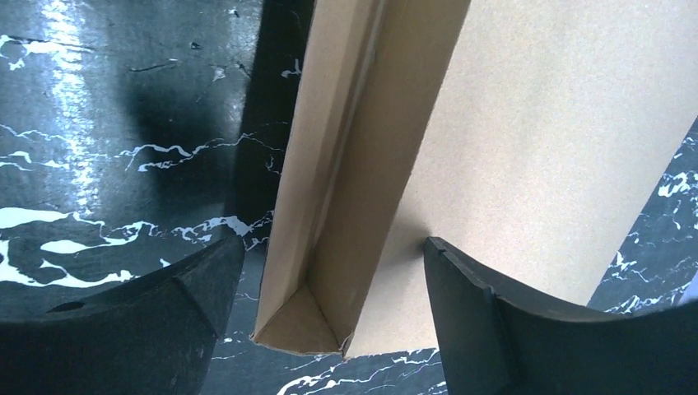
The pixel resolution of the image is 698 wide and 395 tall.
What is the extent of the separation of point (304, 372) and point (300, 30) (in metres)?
0.211

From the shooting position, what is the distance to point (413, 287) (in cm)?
15.7

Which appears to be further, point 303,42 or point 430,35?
point 303,42

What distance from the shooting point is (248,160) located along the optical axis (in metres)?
0.171

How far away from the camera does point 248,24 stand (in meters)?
0.147

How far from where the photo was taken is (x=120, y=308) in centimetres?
7.3

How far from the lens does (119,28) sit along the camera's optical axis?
5.16 inches

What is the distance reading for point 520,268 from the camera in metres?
0.184

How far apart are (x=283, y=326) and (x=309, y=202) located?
0.058 m

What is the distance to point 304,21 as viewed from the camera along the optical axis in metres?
0.156

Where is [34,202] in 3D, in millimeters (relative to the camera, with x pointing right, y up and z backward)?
(-127, -1, -142)

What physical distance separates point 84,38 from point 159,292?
105mm

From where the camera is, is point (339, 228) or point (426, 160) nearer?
point (426, 160)

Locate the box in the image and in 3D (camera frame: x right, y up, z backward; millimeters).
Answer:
(536, 123), at (78, 32, -148)

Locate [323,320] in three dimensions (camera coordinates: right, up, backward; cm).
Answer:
(-1.2, -5.8, -17.2)

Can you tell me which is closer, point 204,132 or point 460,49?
point 460,49

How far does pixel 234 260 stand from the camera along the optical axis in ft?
0.446

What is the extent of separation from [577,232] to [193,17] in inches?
8.33
